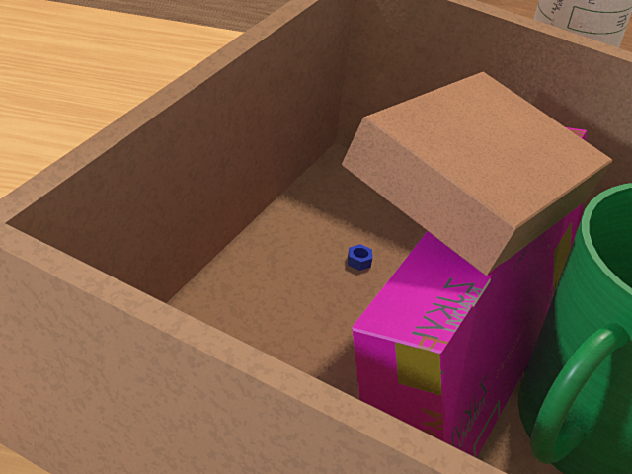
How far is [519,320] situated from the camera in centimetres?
43.7

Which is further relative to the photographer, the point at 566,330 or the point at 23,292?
the point at 566,330

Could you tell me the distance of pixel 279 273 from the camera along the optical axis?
1.675 feet

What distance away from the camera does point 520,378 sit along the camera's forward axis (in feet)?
1.543

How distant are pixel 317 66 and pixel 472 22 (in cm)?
8.8

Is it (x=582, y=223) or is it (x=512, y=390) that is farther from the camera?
(x=512, y=390)

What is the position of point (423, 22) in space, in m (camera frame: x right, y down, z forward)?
(0.060, -0.120, 0.534)

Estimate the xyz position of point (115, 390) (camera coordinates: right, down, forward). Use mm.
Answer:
(-72, 55, 342)

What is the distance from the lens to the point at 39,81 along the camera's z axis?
63.4cm

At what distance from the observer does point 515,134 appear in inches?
17.20

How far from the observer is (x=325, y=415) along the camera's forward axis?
0.290m

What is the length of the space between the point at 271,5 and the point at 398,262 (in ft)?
7.552

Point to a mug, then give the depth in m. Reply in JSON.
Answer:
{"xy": [565, 328], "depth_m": 0.402}

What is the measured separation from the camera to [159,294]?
0.473 meters

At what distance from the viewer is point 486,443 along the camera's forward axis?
437mm

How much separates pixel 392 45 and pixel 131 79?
0.639 ft

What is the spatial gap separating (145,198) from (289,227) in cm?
13.2

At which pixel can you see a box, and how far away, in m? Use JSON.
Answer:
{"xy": [476, 167], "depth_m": 0.398}

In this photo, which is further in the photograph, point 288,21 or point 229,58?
point 288,21
